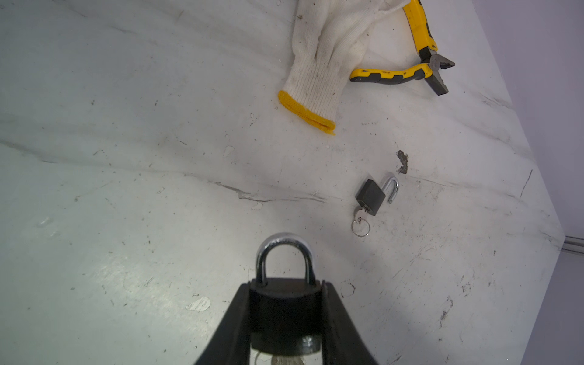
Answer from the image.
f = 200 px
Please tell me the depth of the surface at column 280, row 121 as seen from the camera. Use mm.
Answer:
About 204 mm.
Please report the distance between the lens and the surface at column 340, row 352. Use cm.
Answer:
6.1 cm, roughly.
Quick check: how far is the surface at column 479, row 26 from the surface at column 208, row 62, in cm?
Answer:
The distance is about 42.9 cm.
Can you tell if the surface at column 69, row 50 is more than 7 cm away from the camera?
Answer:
yep
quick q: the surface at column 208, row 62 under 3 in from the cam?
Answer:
nope
